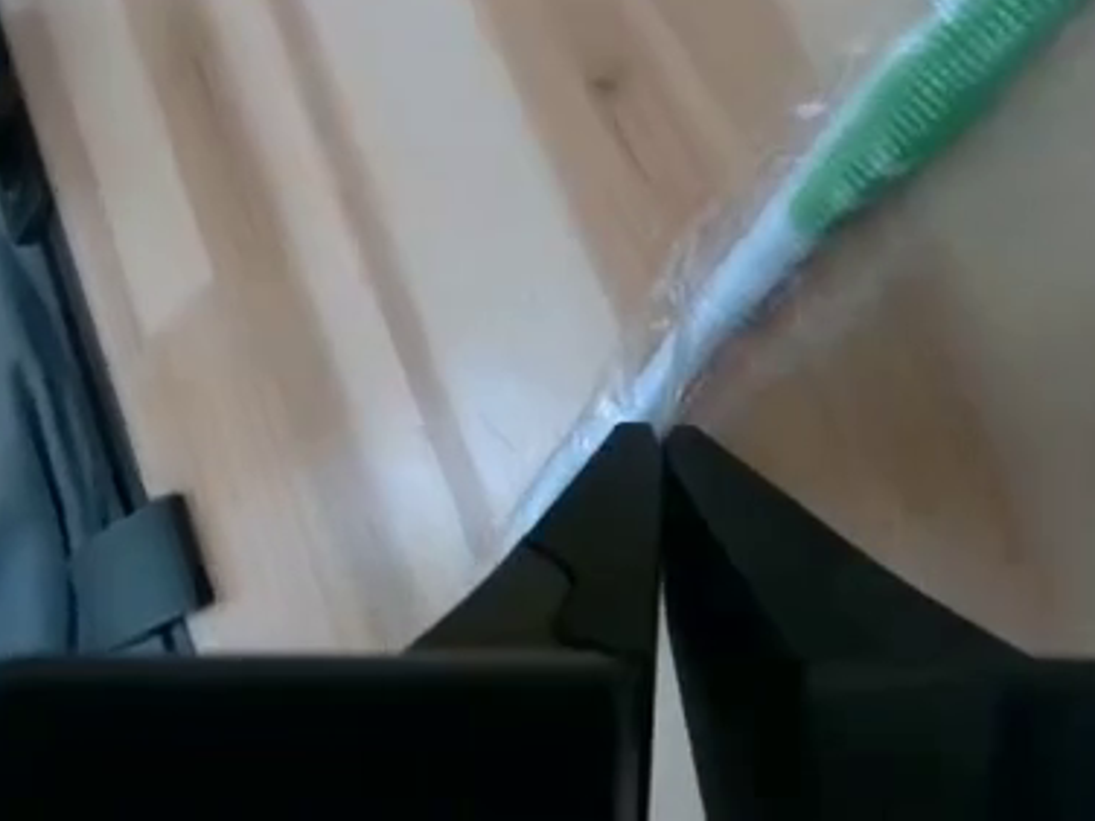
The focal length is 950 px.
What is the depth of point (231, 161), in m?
0.18
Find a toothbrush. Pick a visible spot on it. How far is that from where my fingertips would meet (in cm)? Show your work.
Where the fingertips would meet: at (660, 462), depth ≈ 10.9 cm
Toothbrush: at (848, 176), depth ≈ 10.1 cm
Ahead = object depth − fingertip depth = 10.1 − 10.9 = -0.8 cm
Right of the fingertips ≈ 1.9 cm
Down from the fingertips ≈ -3.2 cm
Distance = √(ahead² + right² + down²) = √((-0.8)² + 1.9² + (-3.2)²) = 3.8 cm
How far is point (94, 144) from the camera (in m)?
0.22
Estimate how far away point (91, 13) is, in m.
0.21
